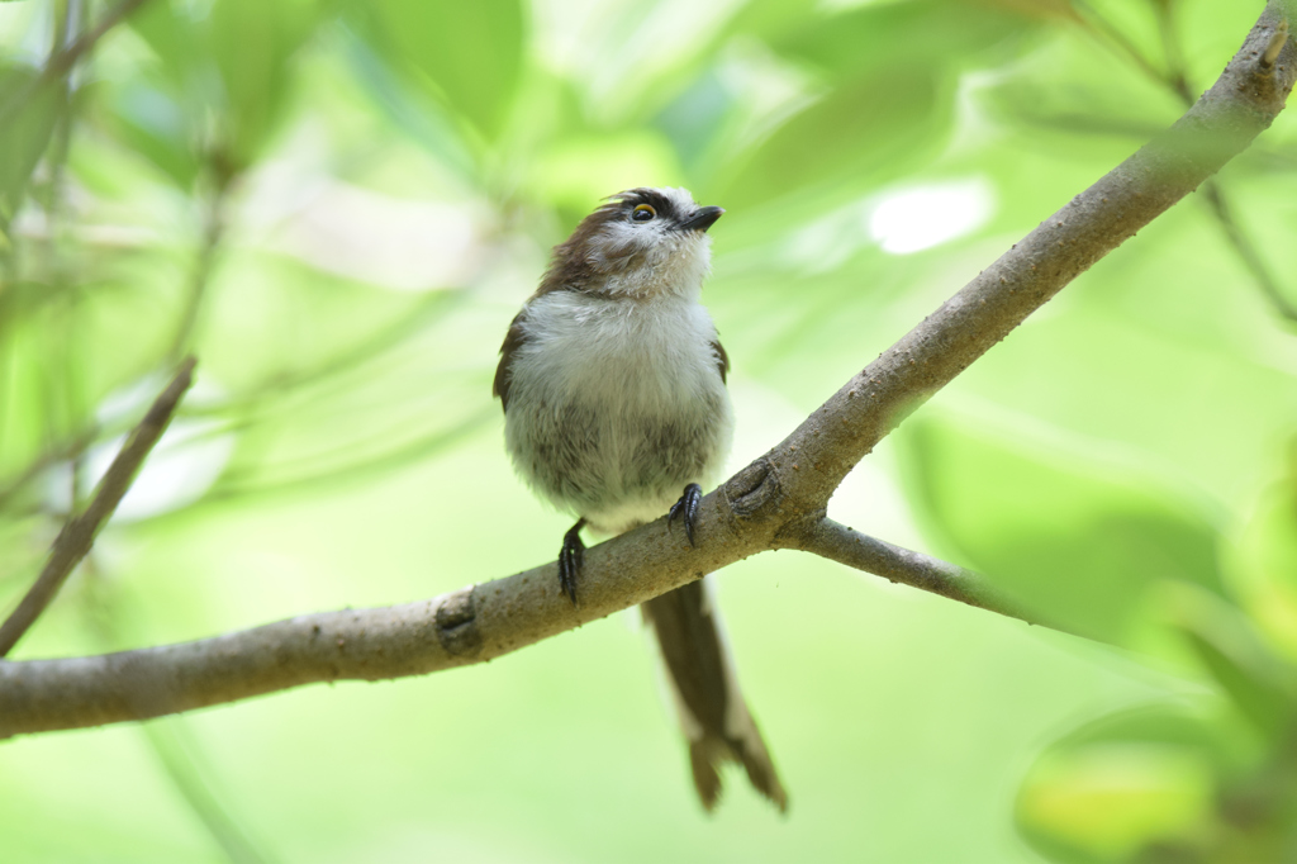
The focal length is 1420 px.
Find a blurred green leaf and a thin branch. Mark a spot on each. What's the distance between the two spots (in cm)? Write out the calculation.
Blurred green leaf: pixel (1058, 528), depth ≈ 25.4 cm
Thin branch: pixel (912, 569), depth ≈ 30.0 cm
Gap in the image plane ≈ 2.1 cm
Depth gap = 30.0 - 25.4 = 4.6 cm
Straight-line distance = sqrt(gap in the image plane^2 + depth gap^2) = sqrt(2.1^2 + 4.6^2) = 5.1 cm
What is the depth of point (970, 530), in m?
0.255
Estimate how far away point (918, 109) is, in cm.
33.4
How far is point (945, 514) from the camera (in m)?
0.257
